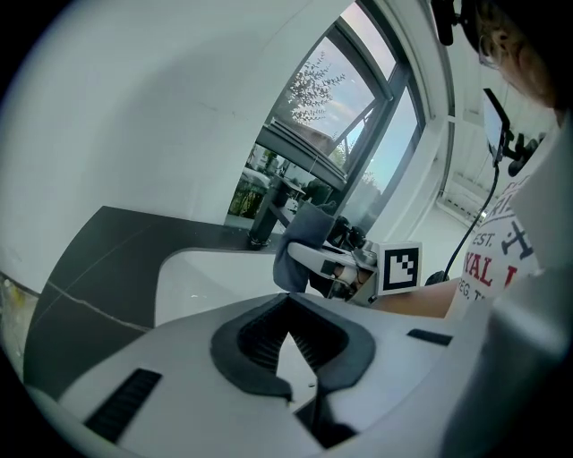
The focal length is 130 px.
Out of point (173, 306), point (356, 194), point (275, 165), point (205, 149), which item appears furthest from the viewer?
point (356, 194)

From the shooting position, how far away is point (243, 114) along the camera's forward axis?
25.3cm

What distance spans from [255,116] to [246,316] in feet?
1.240

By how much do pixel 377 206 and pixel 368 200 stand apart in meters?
0.221

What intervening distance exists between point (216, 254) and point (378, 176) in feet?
5.227

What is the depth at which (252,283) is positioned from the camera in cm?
27.8

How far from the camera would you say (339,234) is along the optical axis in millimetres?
1463

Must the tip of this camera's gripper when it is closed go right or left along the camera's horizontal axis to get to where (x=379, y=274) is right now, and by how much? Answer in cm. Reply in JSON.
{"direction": "right", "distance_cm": 10.5}

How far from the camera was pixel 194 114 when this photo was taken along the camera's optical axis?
0.206 metres

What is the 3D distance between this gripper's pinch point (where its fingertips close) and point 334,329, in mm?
54

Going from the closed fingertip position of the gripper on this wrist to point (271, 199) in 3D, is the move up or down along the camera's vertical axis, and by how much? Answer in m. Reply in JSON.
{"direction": "up", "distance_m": 0.121}

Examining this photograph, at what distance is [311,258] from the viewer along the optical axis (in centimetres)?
18.6

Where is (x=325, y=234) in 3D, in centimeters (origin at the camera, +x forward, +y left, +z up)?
(19.1, -5.7, -1.1)

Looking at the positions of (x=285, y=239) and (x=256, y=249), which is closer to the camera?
(x=285, y=239)

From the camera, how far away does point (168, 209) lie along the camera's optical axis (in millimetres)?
282

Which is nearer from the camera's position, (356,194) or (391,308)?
(391,308)

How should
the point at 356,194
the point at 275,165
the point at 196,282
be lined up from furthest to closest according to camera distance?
the point at 356,194 → the point at 275,165 → the point at 196,282

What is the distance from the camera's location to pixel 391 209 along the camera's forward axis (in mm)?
1370

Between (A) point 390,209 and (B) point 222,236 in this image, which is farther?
(A) point 390,209

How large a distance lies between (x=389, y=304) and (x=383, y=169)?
5.122 feet

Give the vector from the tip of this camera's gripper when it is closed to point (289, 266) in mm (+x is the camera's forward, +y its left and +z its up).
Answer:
(99, 2, -8)

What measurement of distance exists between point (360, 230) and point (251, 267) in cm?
144.4

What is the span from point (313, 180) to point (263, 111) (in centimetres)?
74.4

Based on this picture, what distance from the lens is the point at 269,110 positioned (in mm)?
271

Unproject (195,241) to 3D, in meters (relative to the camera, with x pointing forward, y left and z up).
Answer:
(0.262, 0.196, -0.032)

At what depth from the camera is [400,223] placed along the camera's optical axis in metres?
1.411

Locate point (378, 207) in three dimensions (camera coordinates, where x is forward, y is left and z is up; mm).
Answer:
(1486, -1146, 253)
